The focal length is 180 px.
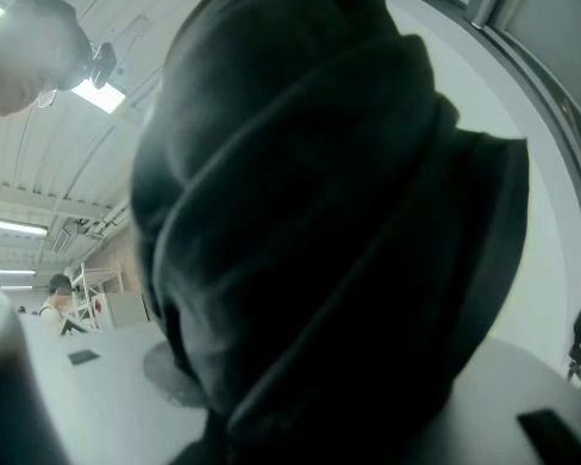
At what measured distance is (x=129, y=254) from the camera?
2246 mm

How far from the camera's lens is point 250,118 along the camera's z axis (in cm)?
6.7

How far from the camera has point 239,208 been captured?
7.5cm

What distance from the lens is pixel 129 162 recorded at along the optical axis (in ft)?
5.578
